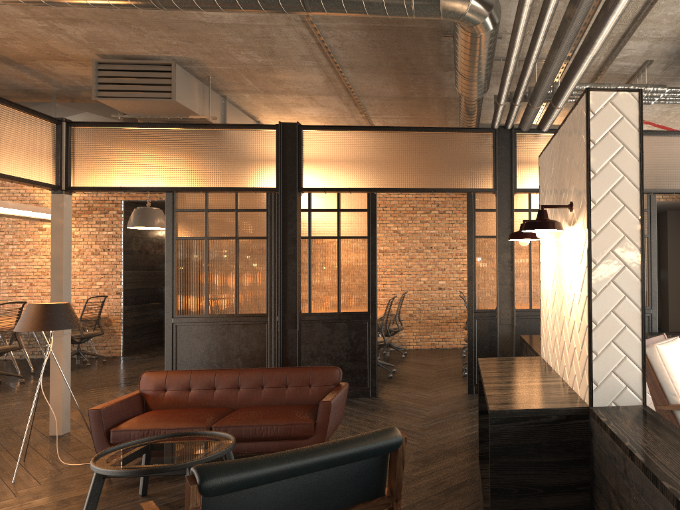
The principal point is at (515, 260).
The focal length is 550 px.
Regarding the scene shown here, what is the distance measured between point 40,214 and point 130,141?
572 centimetres

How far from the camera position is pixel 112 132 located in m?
4.90

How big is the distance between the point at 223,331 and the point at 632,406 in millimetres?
5209

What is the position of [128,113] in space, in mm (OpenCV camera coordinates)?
(-3304, -1252, 4714)

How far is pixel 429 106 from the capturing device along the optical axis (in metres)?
5.76

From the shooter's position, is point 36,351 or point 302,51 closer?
point 302,51

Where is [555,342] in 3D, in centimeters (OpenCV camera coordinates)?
(22, 45, 300)

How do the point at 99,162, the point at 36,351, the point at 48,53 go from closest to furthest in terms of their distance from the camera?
the point at 48,53
the point at 99,162
the point at 36,351

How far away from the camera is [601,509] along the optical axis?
6.65 ft

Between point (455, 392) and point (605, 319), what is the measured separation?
4.39 m

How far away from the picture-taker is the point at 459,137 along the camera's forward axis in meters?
5.21

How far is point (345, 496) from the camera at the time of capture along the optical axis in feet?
6.58

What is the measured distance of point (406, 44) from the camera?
13.8 feet

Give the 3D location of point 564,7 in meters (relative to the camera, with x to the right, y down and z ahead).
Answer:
(0.32, -1.66, 3.63)

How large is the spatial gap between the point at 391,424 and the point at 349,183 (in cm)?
223

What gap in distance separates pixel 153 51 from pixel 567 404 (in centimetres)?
424

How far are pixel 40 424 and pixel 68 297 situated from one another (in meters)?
1.31

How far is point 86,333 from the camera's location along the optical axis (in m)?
8.43

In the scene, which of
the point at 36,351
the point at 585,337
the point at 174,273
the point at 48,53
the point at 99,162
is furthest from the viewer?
the point at 36,351

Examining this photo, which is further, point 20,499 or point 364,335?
point 364,335

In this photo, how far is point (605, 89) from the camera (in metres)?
2.24

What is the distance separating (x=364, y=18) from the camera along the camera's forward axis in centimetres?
375

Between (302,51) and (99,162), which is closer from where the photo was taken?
(302,51)
